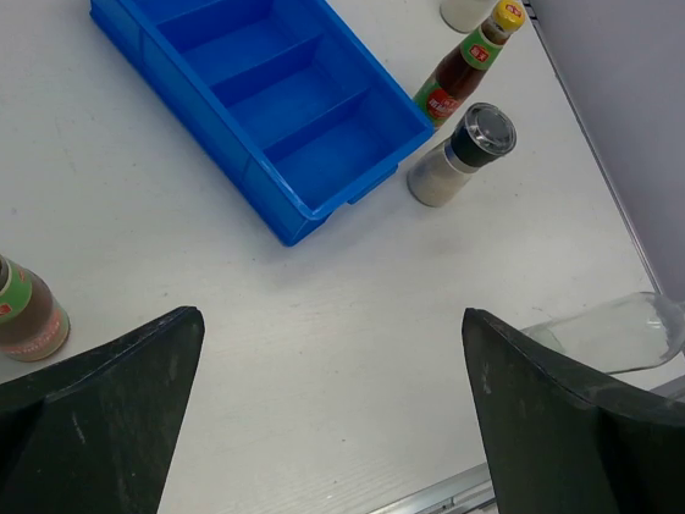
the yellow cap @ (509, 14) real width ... 32 millimetres
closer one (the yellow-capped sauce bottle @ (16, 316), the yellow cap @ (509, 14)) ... The yellow-capped sauce bottle
